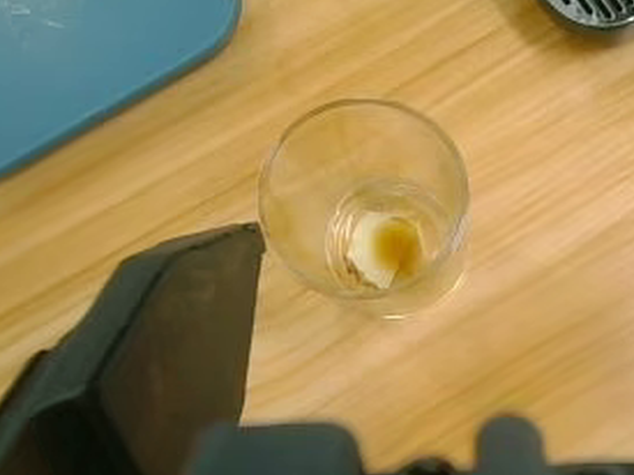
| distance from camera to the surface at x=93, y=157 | 35.6 cm |
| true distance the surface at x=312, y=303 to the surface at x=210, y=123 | 9.9 cm |
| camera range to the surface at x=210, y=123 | 34.6 cm |
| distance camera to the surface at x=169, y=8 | 36.3 cm |
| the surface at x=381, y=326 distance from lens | 30.5 cm |
